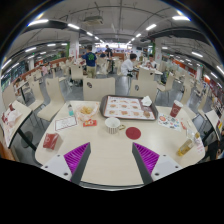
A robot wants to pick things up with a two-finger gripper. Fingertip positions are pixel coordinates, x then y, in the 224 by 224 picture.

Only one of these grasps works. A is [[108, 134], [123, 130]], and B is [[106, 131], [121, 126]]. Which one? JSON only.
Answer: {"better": "B", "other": "slips"}

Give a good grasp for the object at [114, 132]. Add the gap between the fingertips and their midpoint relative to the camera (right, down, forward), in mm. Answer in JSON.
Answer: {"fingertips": [[104, 125], [120, 126]], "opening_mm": 90, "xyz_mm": [-1, 81, 479]}

